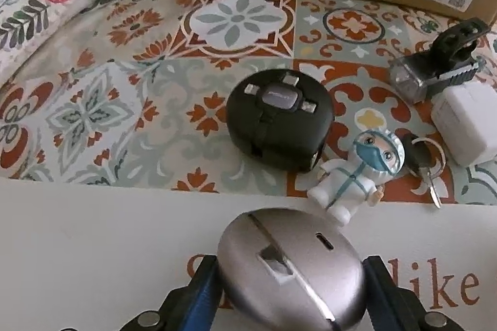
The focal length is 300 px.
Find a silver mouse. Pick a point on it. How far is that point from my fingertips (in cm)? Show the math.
Where the fingertips would meet: pixel (291, 264), depth ≈ 13.1 cm
Silver mouse: pixel (288, 269), depth ≈ 9.5 cm
Ahead = object depth − fingertip depth = 9.5 − 13.1 = -3.6 cm
Right of the fingertips ≈ -0.1 cm
Down from the fingertips ≈ -0.8 cm
Total distance = √(ahead² + right² + down²) = √((-3.6)² + (-0.1)² + (-0.8)²) = 3.7 cm
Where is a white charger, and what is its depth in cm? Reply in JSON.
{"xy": [472, 119], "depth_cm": 13.9}
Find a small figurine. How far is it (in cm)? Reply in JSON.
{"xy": [356, 181], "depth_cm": 13.0}
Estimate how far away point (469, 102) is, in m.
0.143
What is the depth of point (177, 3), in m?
0.222
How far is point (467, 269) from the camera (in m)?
0.133
